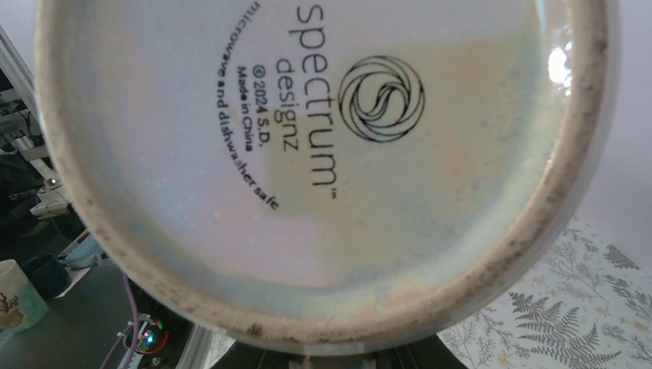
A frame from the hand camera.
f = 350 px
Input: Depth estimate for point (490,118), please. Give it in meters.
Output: ~0.052 meters
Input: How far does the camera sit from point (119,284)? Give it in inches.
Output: ~32.4 inches
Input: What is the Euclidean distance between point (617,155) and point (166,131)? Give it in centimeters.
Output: ~65.4 centimeters
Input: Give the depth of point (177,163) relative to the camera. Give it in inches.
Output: ~2.3 inches
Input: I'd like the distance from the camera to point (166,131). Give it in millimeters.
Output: ~59 millimeters
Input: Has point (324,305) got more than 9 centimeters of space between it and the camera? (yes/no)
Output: no
